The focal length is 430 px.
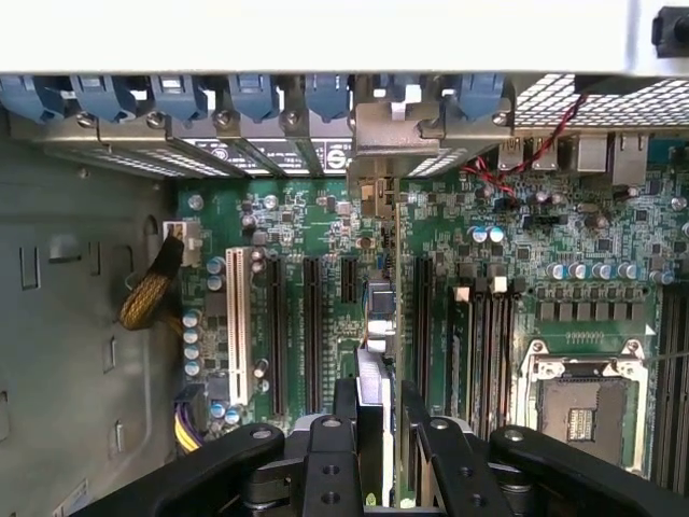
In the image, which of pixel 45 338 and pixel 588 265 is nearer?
pixel 45 338

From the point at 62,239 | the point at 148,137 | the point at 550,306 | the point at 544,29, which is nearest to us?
the point at 544,29

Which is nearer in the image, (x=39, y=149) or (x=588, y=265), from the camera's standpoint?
(x=39, y=149)

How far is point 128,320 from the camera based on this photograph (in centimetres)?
17.4

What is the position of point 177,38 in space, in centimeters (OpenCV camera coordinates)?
(-3.2, -4.4, 8.1)

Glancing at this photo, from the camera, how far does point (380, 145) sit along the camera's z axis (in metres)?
0.124

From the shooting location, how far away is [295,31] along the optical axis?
0.081 m

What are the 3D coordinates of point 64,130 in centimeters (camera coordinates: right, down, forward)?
(-8.3, -3.9, 12.4)

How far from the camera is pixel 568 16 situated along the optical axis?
82 mm

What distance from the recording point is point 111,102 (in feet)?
0.369

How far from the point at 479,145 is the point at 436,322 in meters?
0.128

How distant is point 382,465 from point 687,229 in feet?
0.745

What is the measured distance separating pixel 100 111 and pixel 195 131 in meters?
0.025

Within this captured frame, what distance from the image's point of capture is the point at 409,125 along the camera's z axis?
0.124 m

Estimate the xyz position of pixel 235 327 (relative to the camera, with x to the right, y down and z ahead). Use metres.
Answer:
(-0.059, 0.035, 0.230)

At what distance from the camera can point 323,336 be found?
9.53 inches

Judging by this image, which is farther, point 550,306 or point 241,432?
point 550,306

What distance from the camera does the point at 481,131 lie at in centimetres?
12.5

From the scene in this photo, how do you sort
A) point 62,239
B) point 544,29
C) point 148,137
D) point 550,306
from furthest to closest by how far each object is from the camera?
point 550,306, point 62,239, point 148,137, point 544,29

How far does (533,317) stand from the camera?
0.241m

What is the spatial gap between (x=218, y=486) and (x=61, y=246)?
0.366 feet

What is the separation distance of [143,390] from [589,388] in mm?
244
